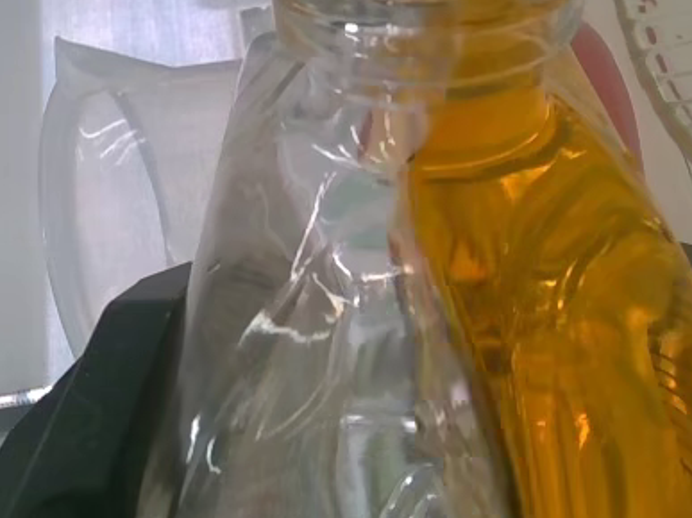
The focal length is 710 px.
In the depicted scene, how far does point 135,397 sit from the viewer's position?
64 millimetres

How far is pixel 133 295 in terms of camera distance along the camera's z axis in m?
0.07

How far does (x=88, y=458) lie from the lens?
6.1 cm

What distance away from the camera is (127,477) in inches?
2.44

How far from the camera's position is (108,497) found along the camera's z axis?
0.06m

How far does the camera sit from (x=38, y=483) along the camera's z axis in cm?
6.0
